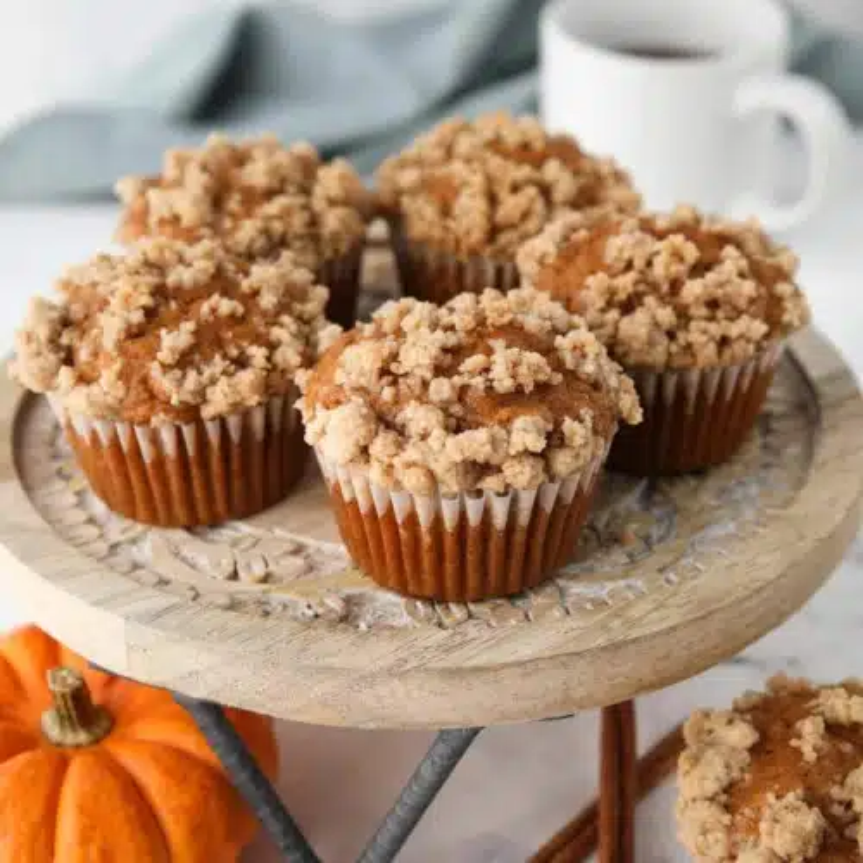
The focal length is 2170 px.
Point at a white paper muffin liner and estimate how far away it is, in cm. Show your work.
Pixel: (458, 532)
Endpoints: (340, 532), (575, 535)
Span in pixels = sqrt((575 - 340)^2 + (535 - 532)^2) = 235 px
Real span: about 5.4 cm
Depth = focal length * real span / span in pixels = 2170 * 5.4 / 235 = 49.9 cm
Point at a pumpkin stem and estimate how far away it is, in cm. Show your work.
Pixel: (73, 711)
Endpoints: (56, 668), (87, 744)
Span in pixels = sqrt((87 - 56)^2 + (744 - 668)^2) = 82 px
Real span: about 2.1 cm
Depth = focal length * real span / span in pixels = 2170 * 2.1 / 82 = 55.6 cm
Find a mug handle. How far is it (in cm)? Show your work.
Pixel: (813, 135)
Endpoints: (794, 75), (805, 220)
Span in pixels = sqrt((805 - 794)^2 + (220 - 75)^2) = 145 px
Real span: about 5.0 cm
Depth = focal length * real span / span in pixels = 2170 * 5.0 / 145 = 74.8 cm
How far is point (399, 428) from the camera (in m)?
0.490
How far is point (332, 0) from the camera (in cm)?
95.4
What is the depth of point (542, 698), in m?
0.480
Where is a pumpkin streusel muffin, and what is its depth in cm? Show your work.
Pixel: (465, 439)
Endpoints: (351, 549), (582, 325)
Span in pixels = sqrt((582 - 351)^2 + (549 - 325)^2) = 322 px
Real span: about 7.4 cm
Depth = focal length * real span / span in pixels = 2170 * 7.4 / 322 = 49.9 cm
